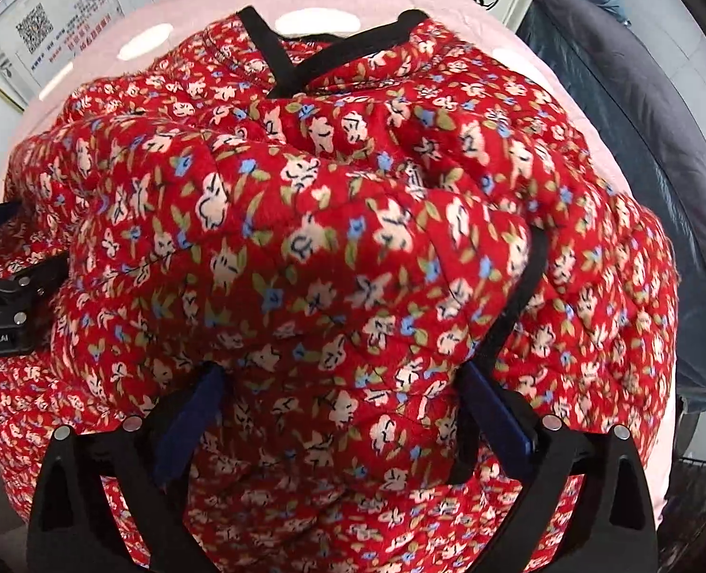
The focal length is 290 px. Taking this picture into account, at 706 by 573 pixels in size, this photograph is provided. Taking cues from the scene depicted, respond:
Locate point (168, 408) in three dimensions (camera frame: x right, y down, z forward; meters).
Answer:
(-0.056, 0.038, 0.071)

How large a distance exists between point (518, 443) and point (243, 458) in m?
0.10

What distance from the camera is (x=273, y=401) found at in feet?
0.32

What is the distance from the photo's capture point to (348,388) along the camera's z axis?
0.10 meters

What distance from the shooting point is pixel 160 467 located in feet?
0.17

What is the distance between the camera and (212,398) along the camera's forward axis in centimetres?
8.9

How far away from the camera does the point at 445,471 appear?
0.10 metres

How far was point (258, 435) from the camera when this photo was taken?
3.94 inches

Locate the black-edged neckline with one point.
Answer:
(290,79)

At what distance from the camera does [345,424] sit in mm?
94

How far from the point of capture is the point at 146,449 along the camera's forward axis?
0.05m

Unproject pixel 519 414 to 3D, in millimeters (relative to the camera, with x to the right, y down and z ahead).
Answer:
(51, 39, 72)
